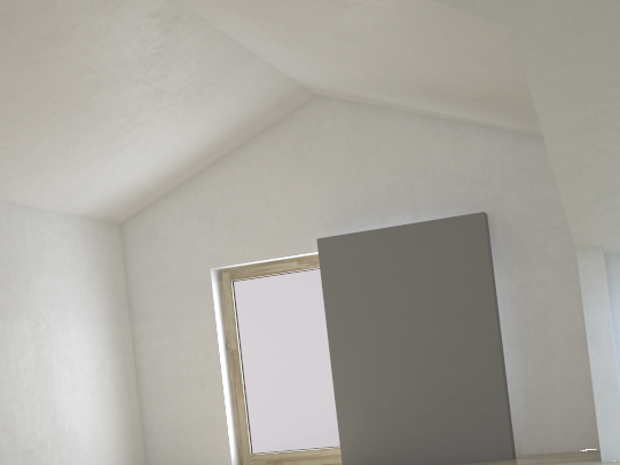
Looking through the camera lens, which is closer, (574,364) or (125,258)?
(574,364)

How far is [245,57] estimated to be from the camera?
8739 mm

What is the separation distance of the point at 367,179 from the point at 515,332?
206 cm

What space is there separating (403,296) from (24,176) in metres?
3.54

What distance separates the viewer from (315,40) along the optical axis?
7595 mm

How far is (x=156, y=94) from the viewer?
28.0ft

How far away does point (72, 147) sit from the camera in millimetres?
8674

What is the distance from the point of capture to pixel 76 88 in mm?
7818

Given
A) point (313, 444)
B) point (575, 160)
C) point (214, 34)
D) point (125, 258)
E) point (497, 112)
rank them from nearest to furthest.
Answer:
1. point (575, 160)
2. point (214, 34)
3. point (497, 112)
4. point (313, 444)
5. point (125, 258)

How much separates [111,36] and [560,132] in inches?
126

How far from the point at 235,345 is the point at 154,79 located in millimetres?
3289

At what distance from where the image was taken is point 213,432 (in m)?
10.3

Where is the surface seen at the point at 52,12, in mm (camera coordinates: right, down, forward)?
(-1673, -1417, 6771)

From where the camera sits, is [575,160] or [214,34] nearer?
[575,160]

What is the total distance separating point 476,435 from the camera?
9.10 meters

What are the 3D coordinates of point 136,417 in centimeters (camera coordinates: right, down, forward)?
(-182, 194, 1050)

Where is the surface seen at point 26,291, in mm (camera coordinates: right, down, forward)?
(-2533, 529, 9060)

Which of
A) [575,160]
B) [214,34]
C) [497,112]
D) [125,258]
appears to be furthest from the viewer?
[125,258]

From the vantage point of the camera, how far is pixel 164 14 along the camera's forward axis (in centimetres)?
748

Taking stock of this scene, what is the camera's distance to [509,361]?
369 inches

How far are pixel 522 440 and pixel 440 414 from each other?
2.63ft

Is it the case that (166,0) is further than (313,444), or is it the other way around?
(313,444)

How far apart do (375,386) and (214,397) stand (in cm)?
183
